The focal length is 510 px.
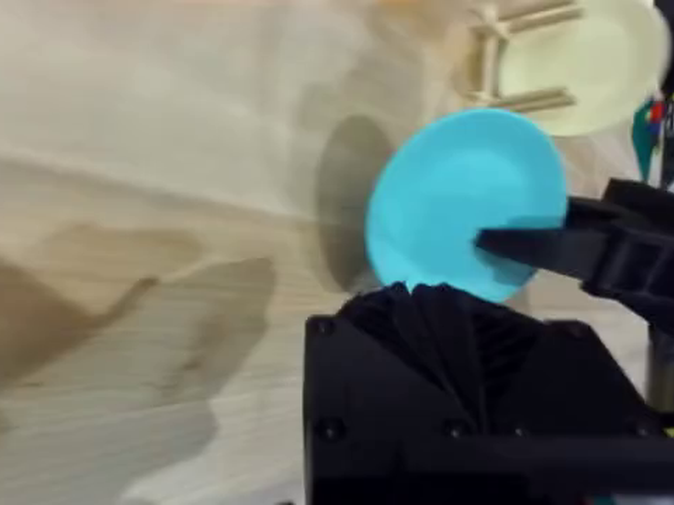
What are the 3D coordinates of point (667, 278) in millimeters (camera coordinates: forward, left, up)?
(284, -172, -14)

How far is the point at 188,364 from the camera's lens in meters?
0.224

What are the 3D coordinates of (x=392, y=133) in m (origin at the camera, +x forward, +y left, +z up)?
(0.340, -0.036, 0.077)

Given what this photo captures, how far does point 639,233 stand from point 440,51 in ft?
0.633

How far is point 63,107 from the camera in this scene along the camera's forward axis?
6.76 inches

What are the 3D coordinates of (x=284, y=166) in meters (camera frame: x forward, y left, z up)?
(0.263, 0.027, 0.044)

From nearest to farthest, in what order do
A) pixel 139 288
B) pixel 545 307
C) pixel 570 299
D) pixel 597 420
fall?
pixel 597 420
pixel 139 288
pixel 545 307
pixel 570 299

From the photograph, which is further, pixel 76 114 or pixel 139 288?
pixel 139 288

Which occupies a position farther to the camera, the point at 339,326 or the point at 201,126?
the point at 201,126

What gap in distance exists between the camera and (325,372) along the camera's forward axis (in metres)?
0.143

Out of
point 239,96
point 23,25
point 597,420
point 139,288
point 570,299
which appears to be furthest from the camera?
point 570,299

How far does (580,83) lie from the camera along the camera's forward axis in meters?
0.410

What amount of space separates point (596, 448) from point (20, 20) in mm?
200

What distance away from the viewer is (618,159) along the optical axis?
0.858m

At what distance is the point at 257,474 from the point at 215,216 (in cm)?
13.6

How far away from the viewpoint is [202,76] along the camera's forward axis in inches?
8.56

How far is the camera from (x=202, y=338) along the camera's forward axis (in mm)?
229

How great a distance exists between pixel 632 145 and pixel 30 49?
998 mm

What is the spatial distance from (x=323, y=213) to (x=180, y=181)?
9.7 cm

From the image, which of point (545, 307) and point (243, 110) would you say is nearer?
point (243, 110)

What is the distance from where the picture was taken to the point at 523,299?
55.1 cm

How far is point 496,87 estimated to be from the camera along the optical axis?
0.439 metres

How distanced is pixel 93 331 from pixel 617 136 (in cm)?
86.7
